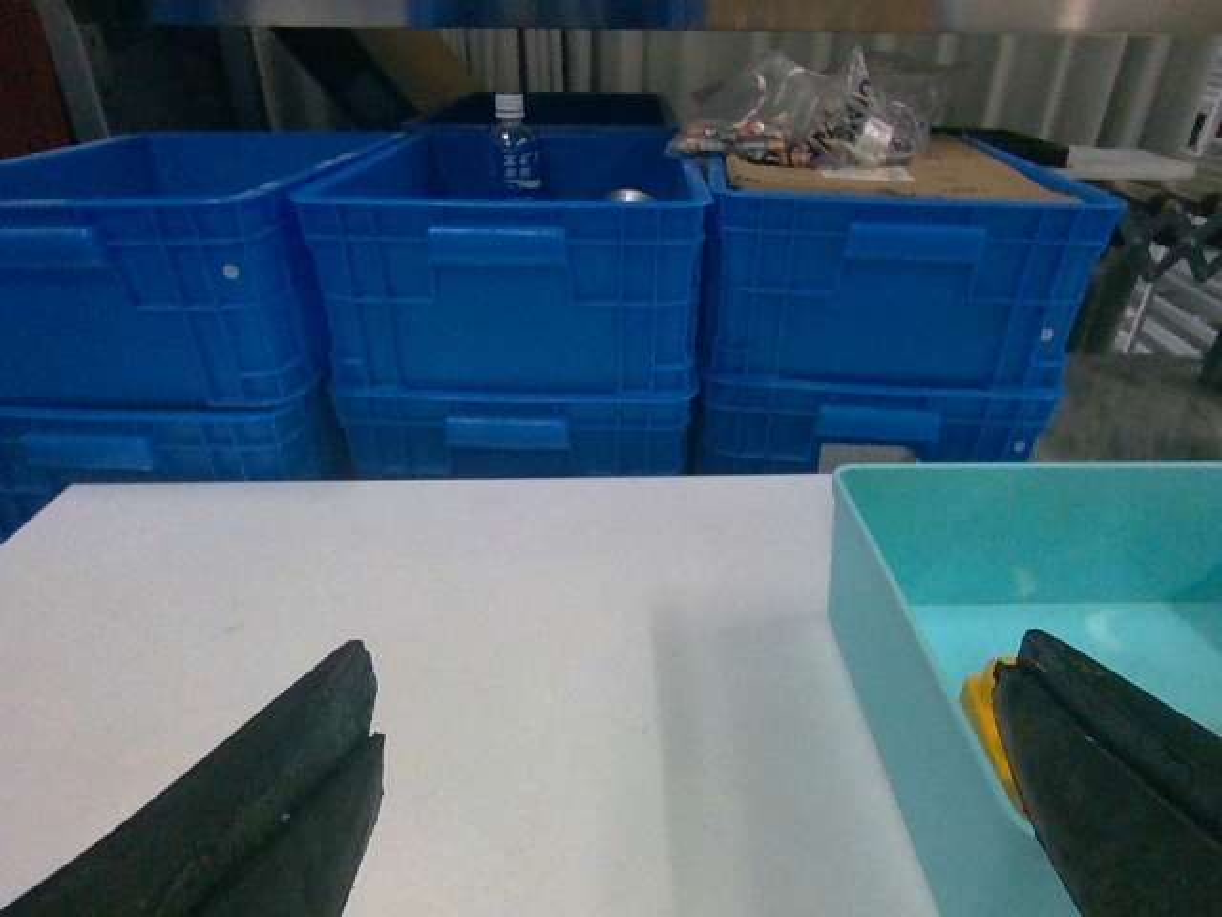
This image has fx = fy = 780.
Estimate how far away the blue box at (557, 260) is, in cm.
59.5
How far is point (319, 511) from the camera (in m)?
0.583
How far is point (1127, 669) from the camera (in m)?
0.438
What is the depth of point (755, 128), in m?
0.774
